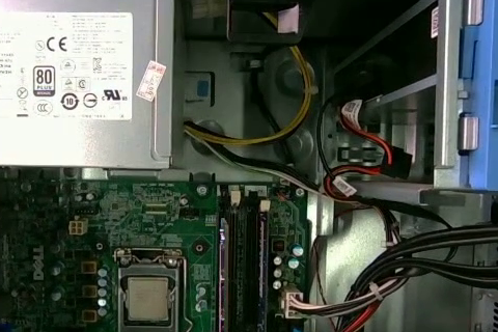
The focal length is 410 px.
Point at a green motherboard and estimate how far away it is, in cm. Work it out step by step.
Position in the image: (116, 282)
Endpoints: (1, 288), (279, 288)
Apparent span = 279 - 1 = 278 px
True span ~ 20.9 cm
Depth = focal length * true span / apparent span = 410 * 20.9 / 278 = 30.8 cm
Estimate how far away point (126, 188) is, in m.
0.307
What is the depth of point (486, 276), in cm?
21.2
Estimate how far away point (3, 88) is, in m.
0.163
